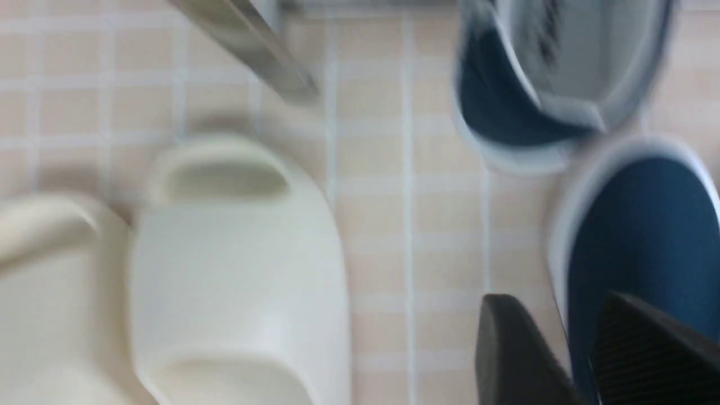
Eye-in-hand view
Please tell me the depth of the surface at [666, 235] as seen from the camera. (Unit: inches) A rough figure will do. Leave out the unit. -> 11
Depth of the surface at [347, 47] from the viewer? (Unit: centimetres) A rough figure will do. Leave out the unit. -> 31
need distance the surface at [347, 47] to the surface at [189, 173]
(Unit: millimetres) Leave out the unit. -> 123
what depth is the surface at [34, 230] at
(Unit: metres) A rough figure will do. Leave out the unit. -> 0.30
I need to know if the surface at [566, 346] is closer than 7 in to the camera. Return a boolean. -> False
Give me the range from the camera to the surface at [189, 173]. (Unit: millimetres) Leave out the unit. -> 299
